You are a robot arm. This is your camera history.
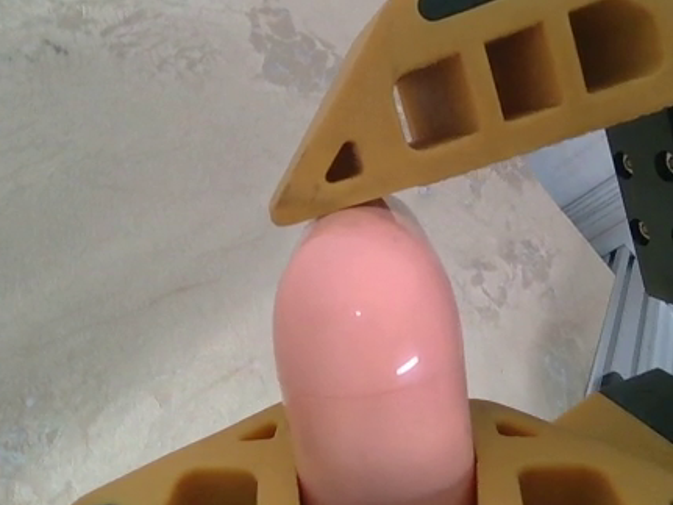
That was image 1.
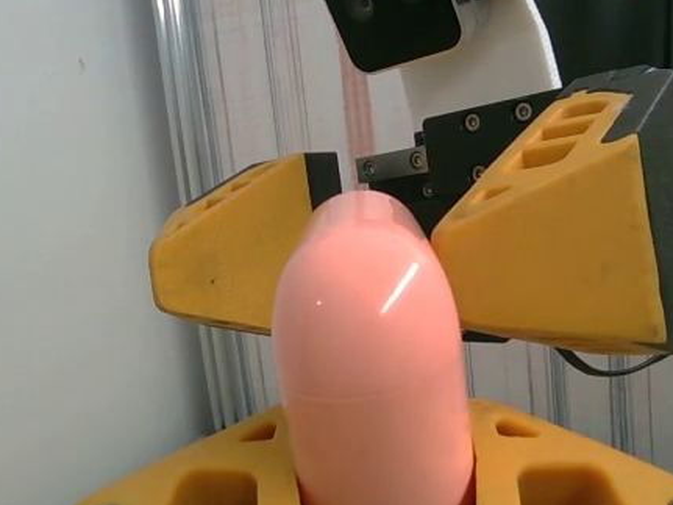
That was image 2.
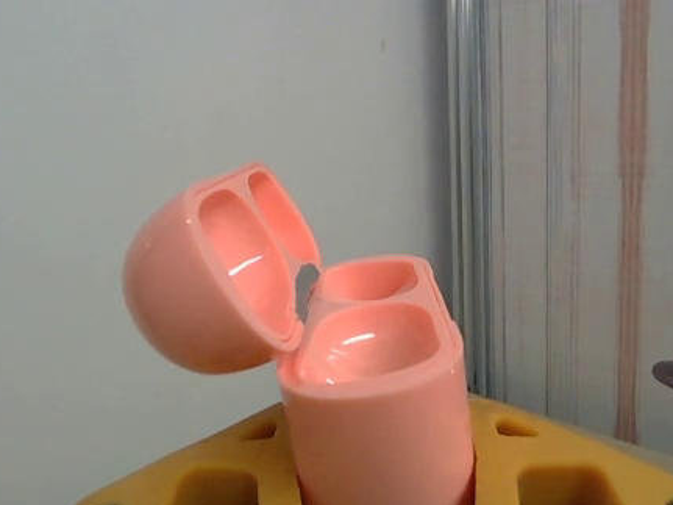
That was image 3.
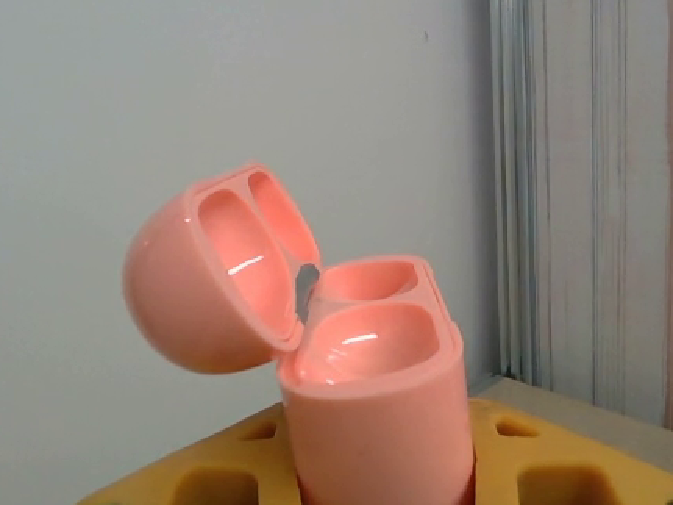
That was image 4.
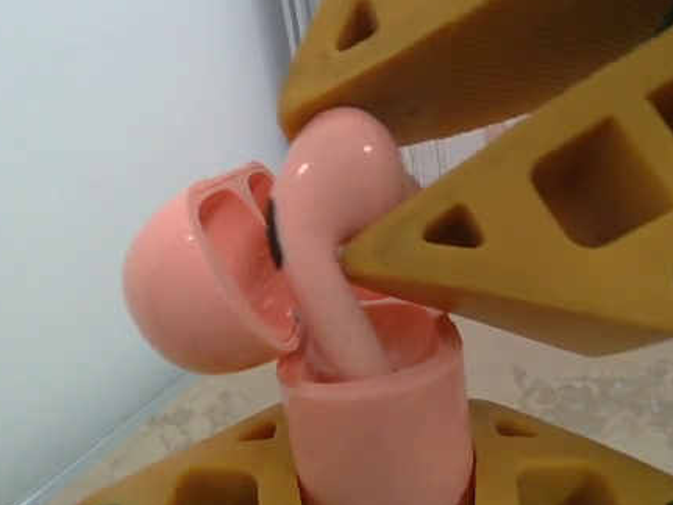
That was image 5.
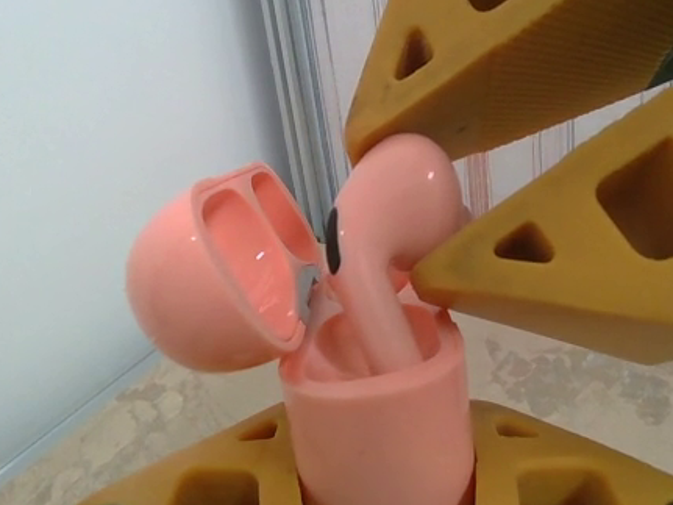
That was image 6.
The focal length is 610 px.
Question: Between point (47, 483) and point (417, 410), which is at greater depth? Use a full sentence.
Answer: Depth comparison of point (47, 483) and point (417, 410): the farther is point (47, 483).

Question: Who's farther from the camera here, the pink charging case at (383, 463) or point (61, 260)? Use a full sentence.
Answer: Measured from the camera, the farther of the pink charging case at (383, 463) and point (61, 260) is point (61, 260).

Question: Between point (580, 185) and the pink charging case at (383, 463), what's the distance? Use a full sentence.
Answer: The direct distance between point (580, 185) and the pink charging case at (383, 463) works out to 3.6 cm.

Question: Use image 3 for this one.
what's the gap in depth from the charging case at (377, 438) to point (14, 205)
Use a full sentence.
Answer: From the viewpoint, point (14, 205) is farther than the charging case at (377, 438) by approximately 50.8 cm.

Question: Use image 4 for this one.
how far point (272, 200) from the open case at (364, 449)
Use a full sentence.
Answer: distance from point (272, 200) to the open case at (364, 449) is roughly 4.7 cm

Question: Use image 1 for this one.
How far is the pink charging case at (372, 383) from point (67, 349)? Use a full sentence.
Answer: Between the pink charging case at (372, 383) and point (67, 349), the distance is 21.2 cm.

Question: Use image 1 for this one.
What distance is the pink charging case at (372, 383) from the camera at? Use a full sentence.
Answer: The range from the camera to the pink charging case at (372, 383) is 6.1 cm.

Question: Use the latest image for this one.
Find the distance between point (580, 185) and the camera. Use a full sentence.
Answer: The depth at point (580, 185) is 6.2 cm.

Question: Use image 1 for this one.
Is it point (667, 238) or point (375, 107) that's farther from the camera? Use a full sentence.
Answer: Comparing point (667, 238) with point (375, 107), the object at greater depth is point (667, 238).

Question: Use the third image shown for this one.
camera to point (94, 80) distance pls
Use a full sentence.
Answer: Point (94, 80) has a depth from the camera of 59.7 cm.

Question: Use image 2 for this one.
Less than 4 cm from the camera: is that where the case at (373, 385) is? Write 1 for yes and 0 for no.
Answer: 0

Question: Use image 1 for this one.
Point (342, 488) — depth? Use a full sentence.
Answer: The camera sees point (342, 488) at a depth of 6.4 cm.

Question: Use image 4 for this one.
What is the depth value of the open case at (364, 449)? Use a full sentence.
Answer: The open case at (364, 449) lies at roughly 6.2 cm from the camera.

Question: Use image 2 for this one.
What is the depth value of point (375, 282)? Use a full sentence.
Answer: Measured from the camera, point (375, 282) is 6.3 cm away.

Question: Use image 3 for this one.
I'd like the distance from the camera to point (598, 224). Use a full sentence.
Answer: Point (598, 224) has a depth from the camera of 81.0 cm.

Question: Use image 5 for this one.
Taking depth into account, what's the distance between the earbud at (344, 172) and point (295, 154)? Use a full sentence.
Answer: The direct distance between the earbud at (344, 172) and point (295, 154) works out to 0.6 cm.

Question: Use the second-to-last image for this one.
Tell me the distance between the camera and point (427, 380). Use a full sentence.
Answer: From the lens, point (427, 380) is about 6.6 cm away.

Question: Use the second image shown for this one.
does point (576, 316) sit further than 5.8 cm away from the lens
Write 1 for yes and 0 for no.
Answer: 1

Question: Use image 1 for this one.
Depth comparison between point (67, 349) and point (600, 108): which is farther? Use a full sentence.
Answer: Of point (67, 349) and point (600, 108), the one sitting further away is point (67, 349).

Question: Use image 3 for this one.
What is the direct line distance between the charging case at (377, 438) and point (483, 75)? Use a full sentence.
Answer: Measured in 3D, the distance from the charging case at (377, 438) to point (483, 75) is 90.8 cm.

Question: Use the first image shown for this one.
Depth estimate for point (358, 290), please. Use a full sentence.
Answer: From the lens, point (358, 290) is about 6.3 cm away.

